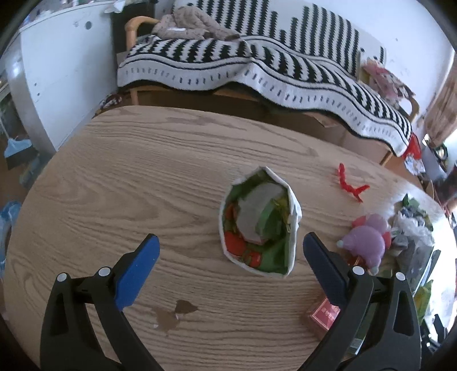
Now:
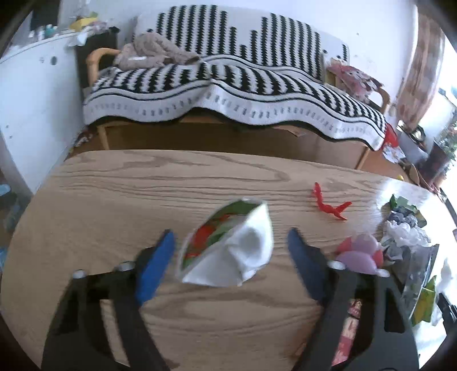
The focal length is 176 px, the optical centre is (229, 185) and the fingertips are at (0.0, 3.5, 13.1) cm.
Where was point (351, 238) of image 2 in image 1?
[366, 217]
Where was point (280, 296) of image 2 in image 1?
[300, 253]
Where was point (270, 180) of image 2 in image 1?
[301, 153]
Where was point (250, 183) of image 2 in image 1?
[283, 152]
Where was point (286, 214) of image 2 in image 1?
[311, 184]
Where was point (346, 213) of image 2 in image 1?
[363, 195]
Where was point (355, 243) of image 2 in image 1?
[368, 220]
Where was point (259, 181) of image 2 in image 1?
[291, 151]
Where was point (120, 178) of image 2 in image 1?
[163, 130]
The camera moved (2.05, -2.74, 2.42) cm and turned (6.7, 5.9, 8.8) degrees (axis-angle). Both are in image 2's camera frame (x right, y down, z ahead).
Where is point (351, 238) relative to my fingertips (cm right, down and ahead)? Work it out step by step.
In image 1: (366, 217)
Lens distortion: too large to triangulate
Depth by eye ≈ 16.4 cm
Right of the camera ≈ 14.5 cm
Down from the camera ≈ 6.3 cm
Offset = (right, down, depth) - fingertips = (14.5, 6.3, 16.4) - (0.0, 3.5, 13.1) = (14.5, 2.8, 3.3) cm
Between the fingers? no
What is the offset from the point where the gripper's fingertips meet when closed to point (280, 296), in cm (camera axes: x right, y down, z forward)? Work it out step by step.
In image 1: (300, 253)
Lens distortion: too large to triangulate
Depth by eye ≈ 14.0 cm
Right of the camera ≈ 5.0 cm
Down from the camera ≈ 10.8 cm
Offset = (right, down, depth) - fingertips = (5.0, 10.8, 14.0) - (0.0, 3.5, 13.1) = (5.0, 7.3, 0.9) cm
Between the fingers? no
